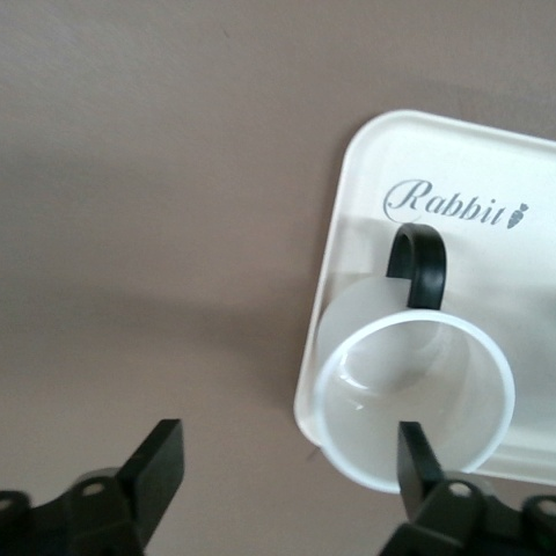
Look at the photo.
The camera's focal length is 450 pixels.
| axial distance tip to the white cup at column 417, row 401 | 11.9 centimeters |
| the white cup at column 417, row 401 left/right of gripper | right |
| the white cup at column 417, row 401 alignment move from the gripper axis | right 7.4 centimeters / down 2.4 centimeters |
